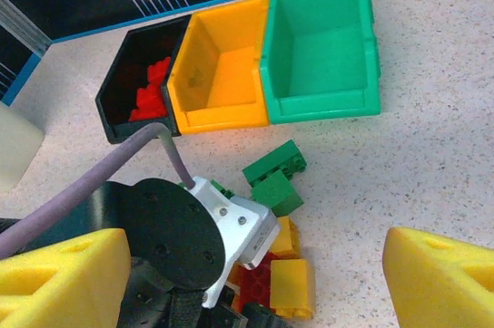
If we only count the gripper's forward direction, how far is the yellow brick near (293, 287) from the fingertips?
13 cm

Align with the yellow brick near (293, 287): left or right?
right

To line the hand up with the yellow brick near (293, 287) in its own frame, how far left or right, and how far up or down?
3 cm right / 19 cm down

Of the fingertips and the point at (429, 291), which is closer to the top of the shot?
the fingertips

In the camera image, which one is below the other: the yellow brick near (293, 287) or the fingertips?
the yellow brick near (293, 287)

